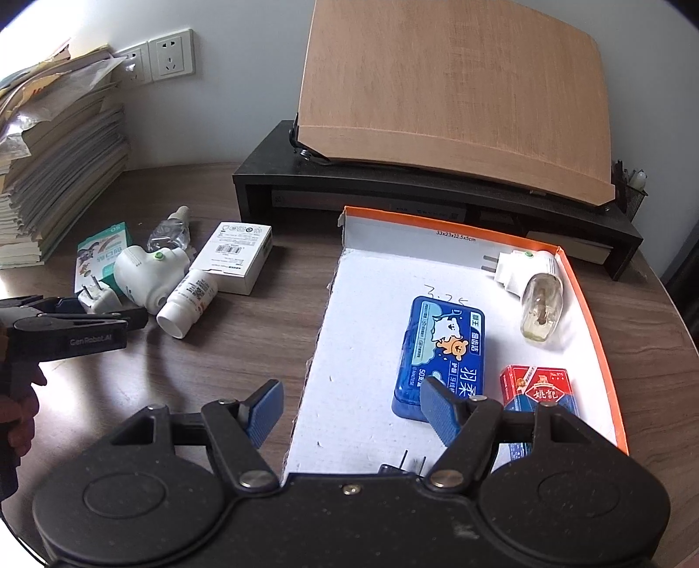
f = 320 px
Operator: If I'm looking through this camera, how far away is pixel x=458, y=222, in cm? Return JSON.
Robot: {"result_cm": 37.0}
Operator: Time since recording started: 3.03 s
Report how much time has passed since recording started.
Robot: 3.03 seconds have passed since recording started.
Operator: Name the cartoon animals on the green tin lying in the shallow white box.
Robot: The tin is blue; a white animal and a brown bear.
Operator: For pixel x=368, y=408 and pixel x=539, y=413, how much farther from the camera is the first, in cm? Return JSON.
Robot: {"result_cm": 13.9}
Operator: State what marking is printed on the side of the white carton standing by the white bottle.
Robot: A black barcode with small text
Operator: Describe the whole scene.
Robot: A wooden desk holds a shallow white box with orange edges, containing a blue tin, a small red and blue box and a white plug-in device with a clear bulb-like part. To the left are a white bottle, small boxes and other small items near a tall stack of papers, with a hand holding a black gripper at the edge. Behind them, a large brown board leans on a black raised shelf against a pale wall.
Operator: Pixel x=421, y=459 and pixel x=361, y=63: which of them is farther from the lens? Return JSON.
Robot: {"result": "pixel x=361, y=63"}
